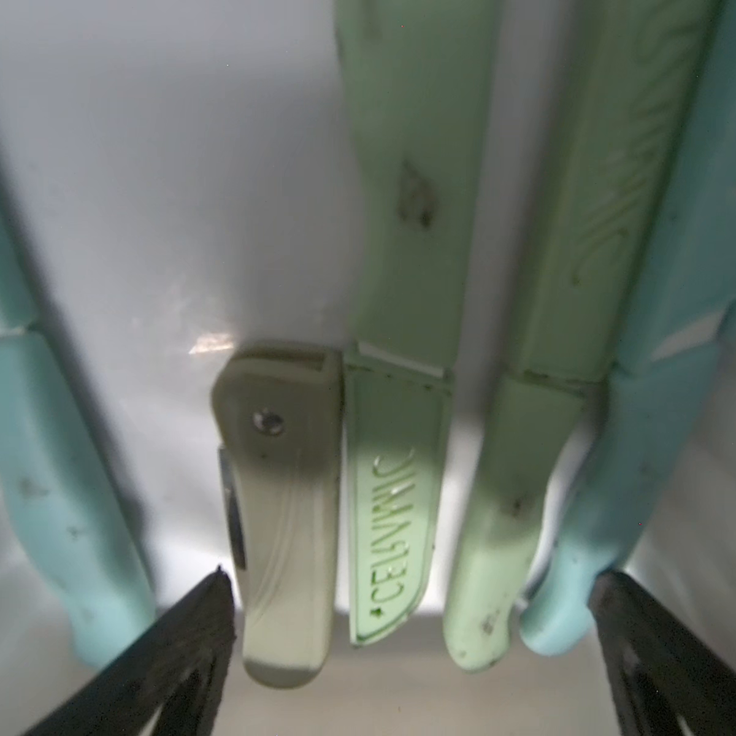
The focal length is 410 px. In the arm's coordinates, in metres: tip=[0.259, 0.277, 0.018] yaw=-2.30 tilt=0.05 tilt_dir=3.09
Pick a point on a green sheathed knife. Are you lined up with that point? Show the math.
Green sheathed knife: at (394, 509)
Where the gripper would land: (425, 596)
Error right in the picture ~ -0.007 m
Error up in the picture ~ 0.027 m
Picture right, in the arm's axes = (cos(yaw), sin(yaw)) = (cos(-2.30), sin(-2.30)) = (-0.666, -0.746)
Picture up, in the arm's axes = (-sin(yaw), cos(yaw)) = (0.746, -0.666)
Move = error right * picture right + error up * picture up = -0.007 * (-0.666, -0.746) + 0.027 * (0.746, -0.666) = (0.025, -0.013) m
Goal = tip + move = (0.259, 0.277) + (0.025, -0.013) = (0.284, 0.264) m
Distance to move = sqrt(0.025**2 + (-0.013)**2) = 0.028 m
Lined up (within 0.02 m)? 0.028 >= 0.02, so no
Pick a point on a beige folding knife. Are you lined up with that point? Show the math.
Beige folding knife: at (286, 541)
Where the gripper would land: (425, 596)
Error right in the picture ~ -0.028 m
Error up in the picture ~ 0.024 m
Picture right, in the arm's axes = (cos(yaw), sin(yaw)) = (cos(-2.30), sin(-2.30)) = (-0.666, -0.746)
Picture up, in the arm's axes = (-sin(yaw), cos(yaw)) = (0.746, -0.666)
Move = error right * picture right + error up * picture up = -0.028 * (-0.666, -0.746) + 0.024 * (0.746, -0.666) = (0.037, 0.005) m
Goal = tip + move = (0.259, 0.277) + (0.037, 0.005) = (0.296, 0.282) m
Distance to move = sqrt(0.037**2 + 0.005**2) = 0.037 m
Lined up (within 0.02 m)? 0.037 >= 0.02, so no
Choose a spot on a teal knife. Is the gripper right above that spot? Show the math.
Teal knife: at (43, 471)
Where the gripper would land: (425, 596)
Error right in the picture ~ -0.070 m
Error up in the picture ~ 0.037 m
Picture right, in the arm's axes = (cos(yaw), sin(yaw)) = (cos(-2.30), sin(-2.30)) = (-0.666, -0.746)
Picture up, in the arm's axes = (-sin(yaw), cos(yaw)) = (0.746, -0.666)
Move = error right * picture right + error up * picture up = -0.070 * (-0.666, -0.746) + 0.037 * (0.746, -0.666) = (0.074, 0.028) m
Goal = tip + move = (0.259, 0.277) + (0.074, 0.028) = (0.333, 0.305) m
Distance to move = sqrt(0.074**2 + 0.028**2) = 0.079 m
Lined up (within 0.02 m)? 0.079 >= 0.02, so no
